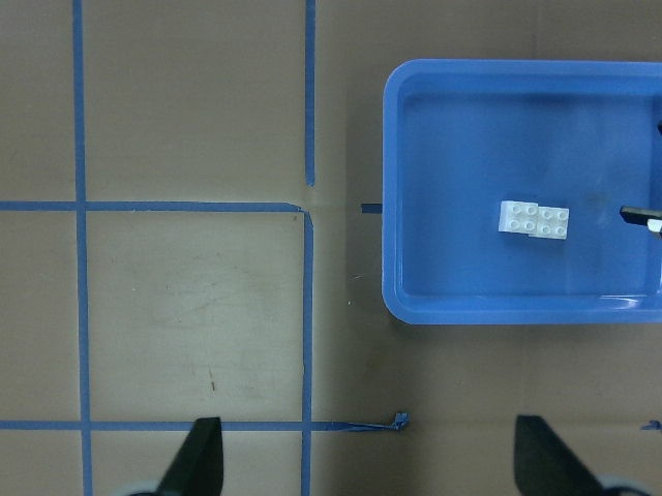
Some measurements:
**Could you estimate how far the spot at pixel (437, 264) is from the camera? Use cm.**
51.7 cm.

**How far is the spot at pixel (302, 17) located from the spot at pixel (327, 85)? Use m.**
0.075 m.

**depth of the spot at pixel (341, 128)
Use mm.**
507 mm.

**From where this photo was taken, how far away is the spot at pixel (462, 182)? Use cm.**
51.2 cm.

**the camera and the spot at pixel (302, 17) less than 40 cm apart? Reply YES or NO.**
NO.

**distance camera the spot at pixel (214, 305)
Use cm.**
51.7 cm.

